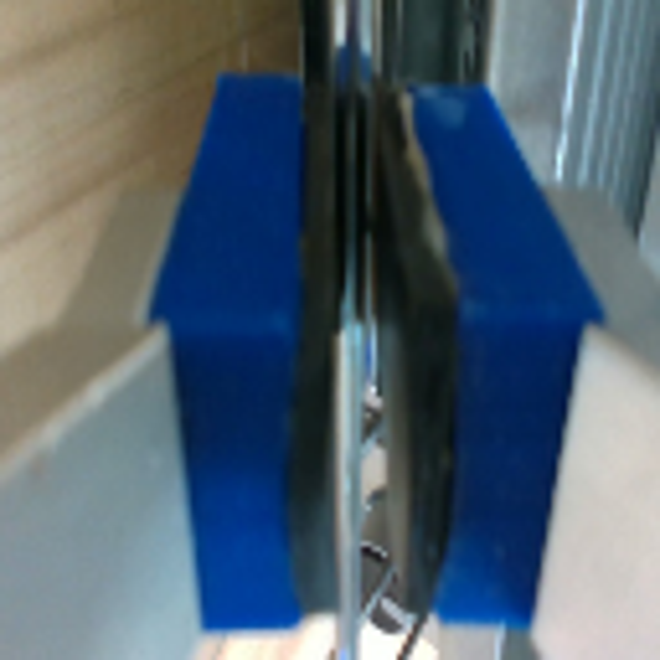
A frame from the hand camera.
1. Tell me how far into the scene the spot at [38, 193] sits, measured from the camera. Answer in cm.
Close to 15.4cm.
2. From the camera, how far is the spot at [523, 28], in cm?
27.2cm, roughly.
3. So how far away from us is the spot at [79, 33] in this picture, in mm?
The camera is 152mm from the spot at [79, 33].
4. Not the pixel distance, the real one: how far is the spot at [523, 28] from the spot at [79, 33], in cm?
Roughly 19.0cm.
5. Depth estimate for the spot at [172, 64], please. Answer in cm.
I'd say 17.4cm.
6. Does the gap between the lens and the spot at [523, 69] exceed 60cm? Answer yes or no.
No
